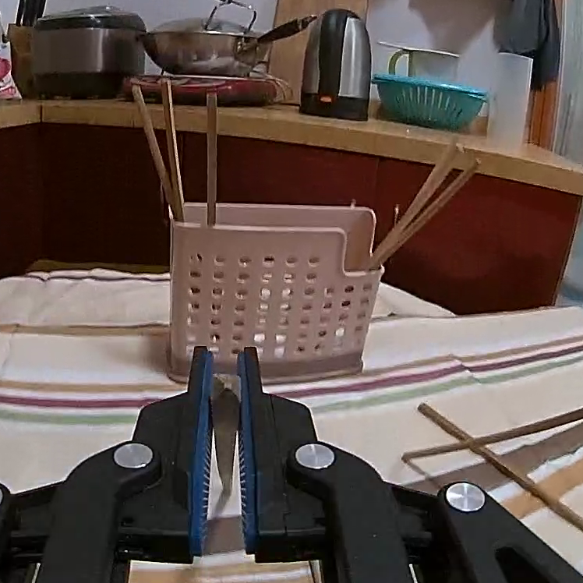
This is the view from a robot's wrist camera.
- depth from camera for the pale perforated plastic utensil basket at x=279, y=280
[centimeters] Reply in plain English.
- The distance from the camera to the pale perforated plastic utensil basket at x=279, y=280 is 38.4 centimeters.
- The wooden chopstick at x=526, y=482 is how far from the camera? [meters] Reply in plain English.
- The wooden chopstick at x=526, y=482 appears at a camera distance of 0.283 meters.
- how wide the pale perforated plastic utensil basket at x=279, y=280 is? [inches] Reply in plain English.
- From the image, the width of the pale perforated plastic utensil basket at x=279, y=280 is estimated at 7.0 inches.
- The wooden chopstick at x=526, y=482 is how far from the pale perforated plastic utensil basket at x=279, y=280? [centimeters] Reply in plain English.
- The distance separating the pale perforated plastic utensil basket at x=279, y=280 and the wooden chopstick at x=526, y=482 is roughly 26.2 centimeters.
